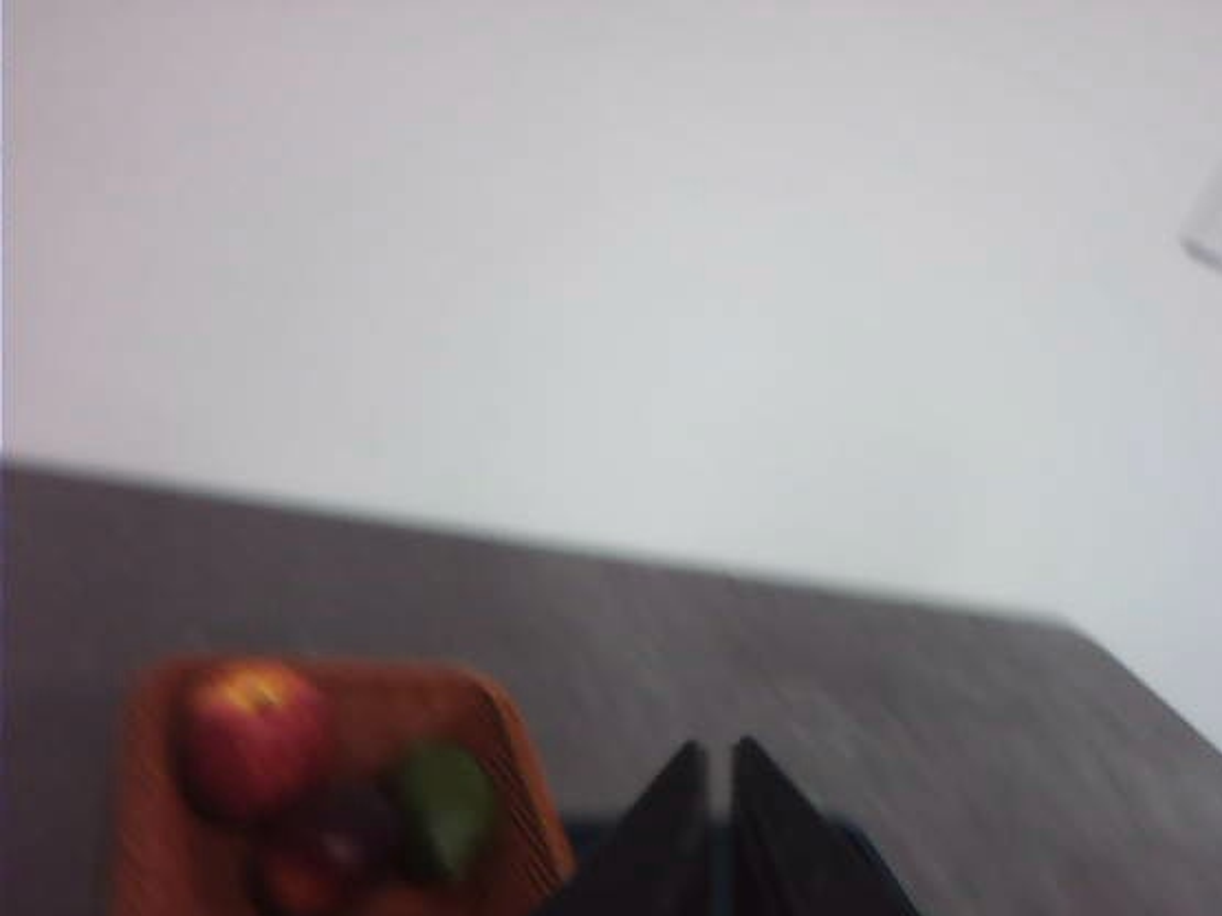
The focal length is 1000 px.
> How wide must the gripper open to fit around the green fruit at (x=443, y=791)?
Approximately 4.4 centimetres.
